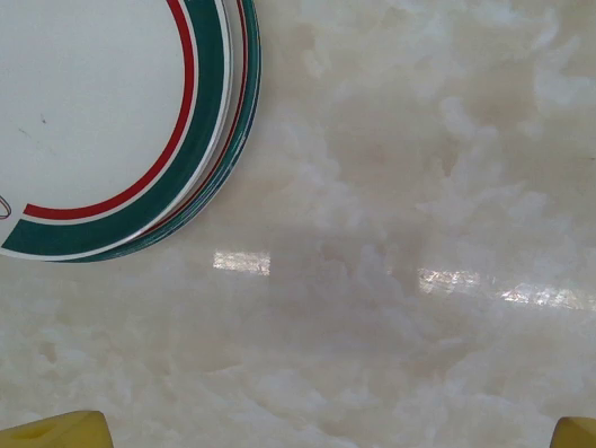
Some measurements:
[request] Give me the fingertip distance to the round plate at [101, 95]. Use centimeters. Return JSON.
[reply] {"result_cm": 21.1}
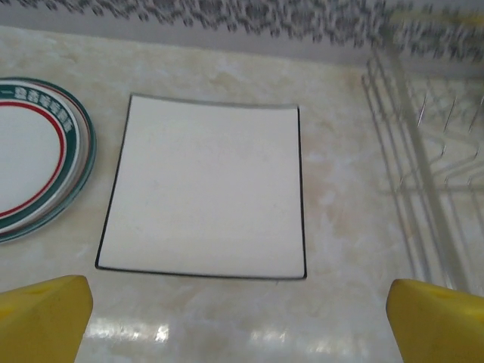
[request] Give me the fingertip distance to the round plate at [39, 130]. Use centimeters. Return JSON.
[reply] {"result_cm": 34.6}
